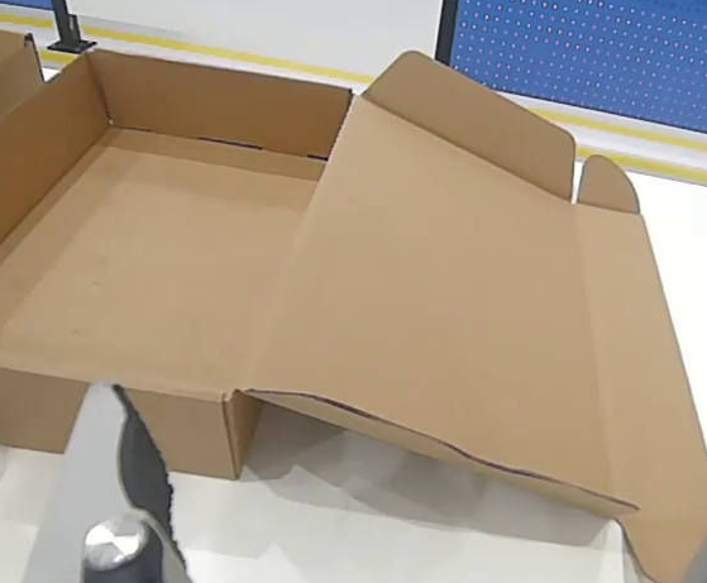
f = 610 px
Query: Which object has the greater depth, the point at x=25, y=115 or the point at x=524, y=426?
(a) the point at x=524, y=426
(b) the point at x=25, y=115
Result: b
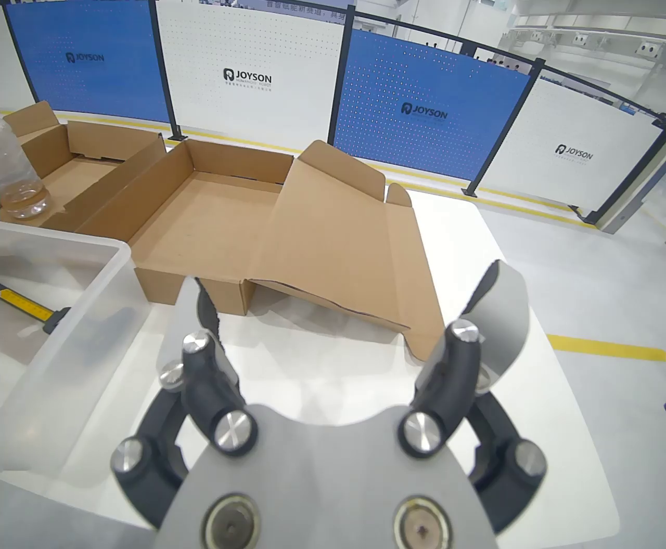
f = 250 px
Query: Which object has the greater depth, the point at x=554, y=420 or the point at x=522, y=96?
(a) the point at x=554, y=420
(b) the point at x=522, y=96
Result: b
